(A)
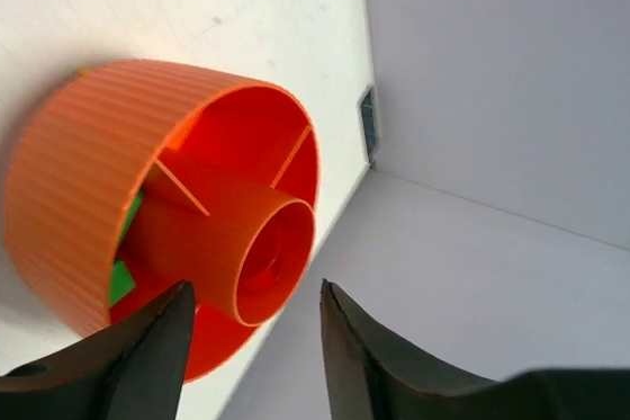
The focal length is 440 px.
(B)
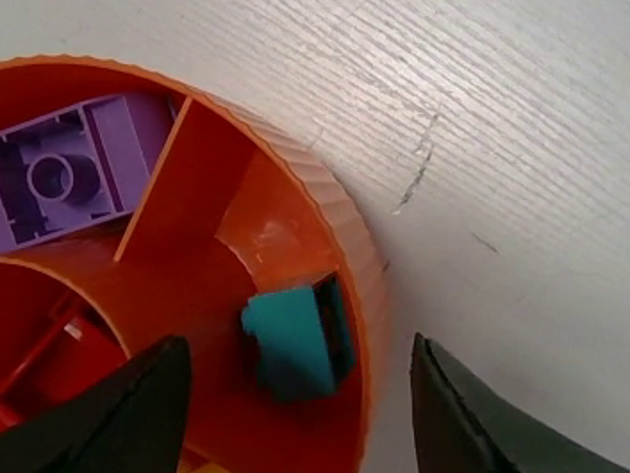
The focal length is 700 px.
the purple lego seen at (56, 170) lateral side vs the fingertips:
left
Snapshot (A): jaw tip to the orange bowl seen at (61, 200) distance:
8.0 cm
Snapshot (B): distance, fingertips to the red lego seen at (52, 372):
6.5 cm
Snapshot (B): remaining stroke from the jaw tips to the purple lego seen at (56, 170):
5.9 cm
